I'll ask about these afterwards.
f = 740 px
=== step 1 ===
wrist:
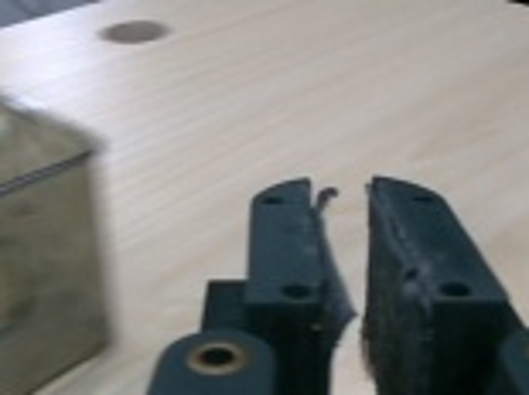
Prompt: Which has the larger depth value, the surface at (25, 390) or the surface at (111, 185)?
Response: The surface at (111, 185).

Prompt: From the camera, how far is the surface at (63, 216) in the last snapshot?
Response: 224 mm.

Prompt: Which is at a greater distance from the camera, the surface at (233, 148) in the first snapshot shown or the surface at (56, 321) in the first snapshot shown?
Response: The surface at (233, 148) in the first snapshot shown.

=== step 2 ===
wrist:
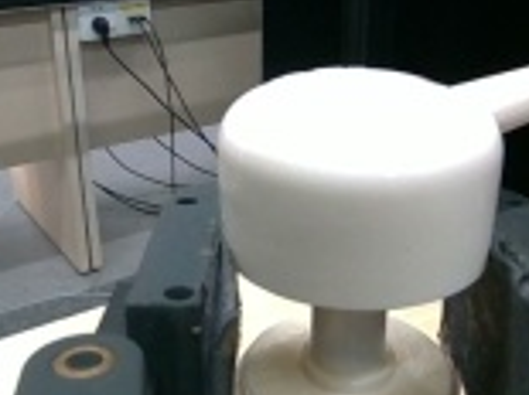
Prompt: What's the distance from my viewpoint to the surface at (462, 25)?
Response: 1306 mm.

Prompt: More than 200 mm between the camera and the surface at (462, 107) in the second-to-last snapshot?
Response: Yep.

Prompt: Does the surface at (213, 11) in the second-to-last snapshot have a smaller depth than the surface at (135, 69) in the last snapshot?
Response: Yep.

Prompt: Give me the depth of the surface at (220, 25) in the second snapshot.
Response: 1775 mm.

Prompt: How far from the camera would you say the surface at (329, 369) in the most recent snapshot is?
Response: 82 mm.

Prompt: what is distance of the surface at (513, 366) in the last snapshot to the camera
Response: 81 mm.

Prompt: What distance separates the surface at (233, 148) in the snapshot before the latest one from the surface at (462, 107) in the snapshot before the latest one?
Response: 139 mm.

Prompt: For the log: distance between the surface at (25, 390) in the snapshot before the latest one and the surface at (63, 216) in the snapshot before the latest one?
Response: 61 mm.

